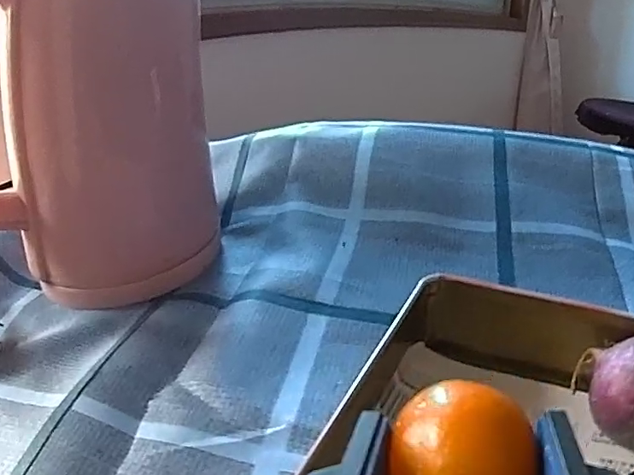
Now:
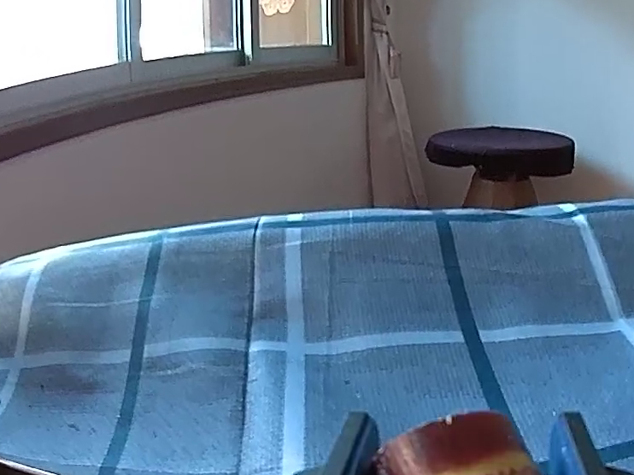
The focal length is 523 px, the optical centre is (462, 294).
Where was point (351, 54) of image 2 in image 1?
[516, 7]
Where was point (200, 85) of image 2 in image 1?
[381, 9]
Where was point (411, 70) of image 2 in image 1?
[568, 33]
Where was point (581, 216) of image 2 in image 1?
out of view
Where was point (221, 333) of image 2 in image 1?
[580, 226]
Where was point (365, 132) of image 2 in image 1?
[517, 84]
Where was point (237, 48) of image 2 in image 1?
out of view
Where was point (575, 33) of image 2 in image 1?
out of view
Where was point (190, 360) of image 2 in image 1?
[558, 241]
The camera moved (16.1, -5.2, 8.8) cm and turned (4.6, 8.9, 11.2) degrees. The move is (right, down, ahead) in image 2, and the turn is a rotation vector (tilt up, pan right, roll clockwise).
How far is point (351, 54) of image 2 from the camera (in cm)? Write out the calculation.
Match in image 1: (516, 7)
Lens distortion: too large to triangulate
Depth ≈ 206.2 cm
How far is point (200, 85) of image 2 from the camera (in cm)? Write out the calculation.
Match in image 1: (381, 9)
Lens distortion: too large to triangulate
Depth ≈ 128.2 cm
